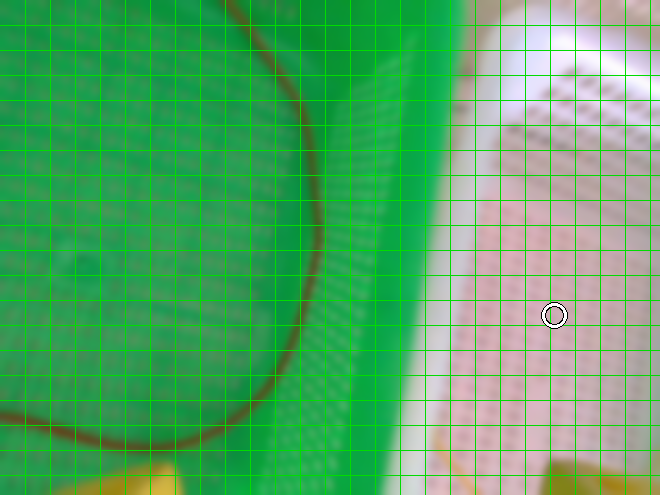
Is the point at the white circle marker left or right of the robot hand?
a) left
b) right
b) right

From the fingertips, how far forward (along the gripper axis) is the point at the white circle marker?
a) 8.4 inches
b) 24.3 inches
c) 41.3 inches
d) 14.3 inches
a) 8.4 inches

